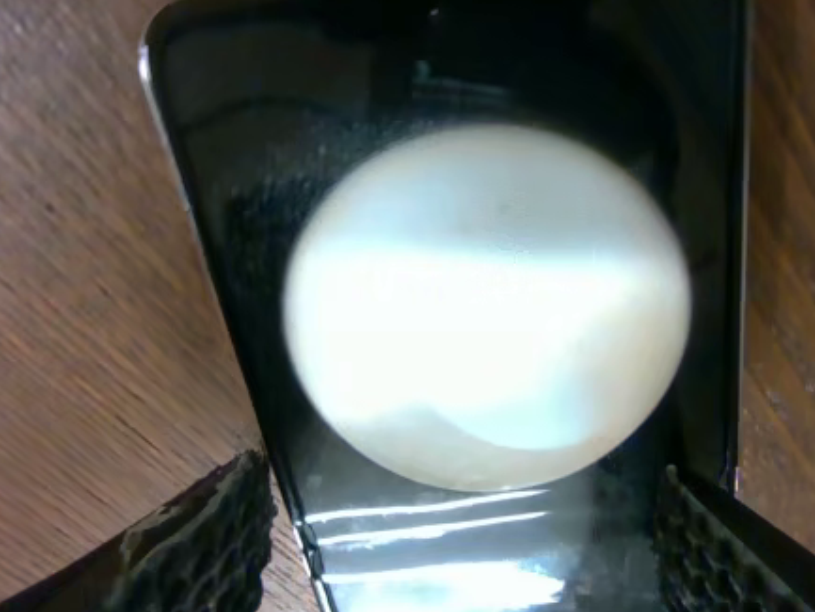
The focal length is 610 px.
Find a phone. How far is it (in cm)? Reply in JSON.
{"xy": [575, 36], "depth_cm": 7.5}
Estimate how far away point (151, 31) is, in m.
0.078
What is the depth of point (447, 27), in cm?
7.5
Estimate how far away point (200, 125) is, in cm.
7.9
